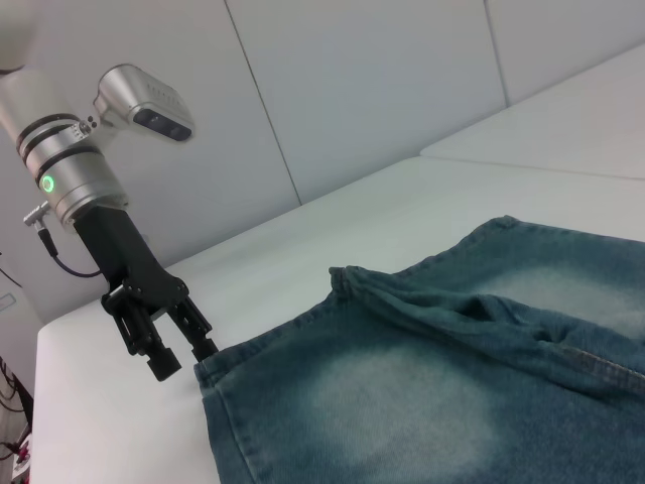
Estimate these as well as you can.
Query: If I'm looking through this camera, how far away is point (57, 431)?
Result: About 53.1 cm.
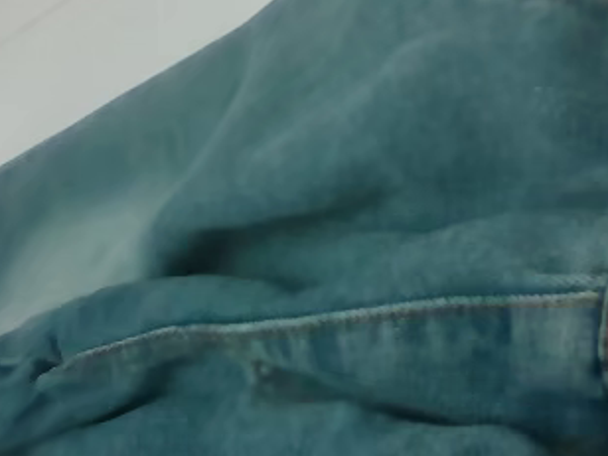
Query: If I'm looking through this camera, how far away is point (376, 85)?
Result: About 33.3 cm.
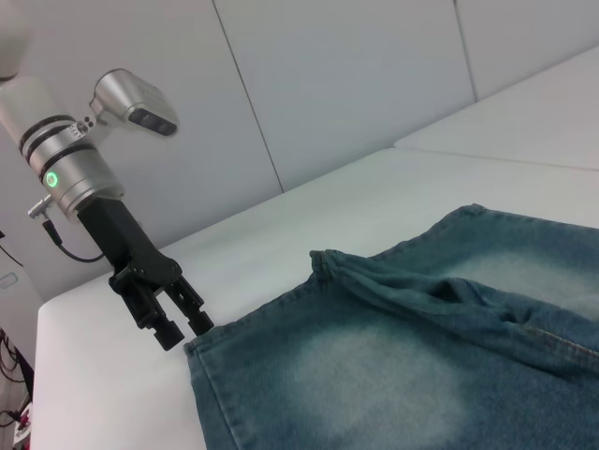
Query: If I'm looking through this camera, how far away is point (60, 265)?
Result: About 84.2 cm.
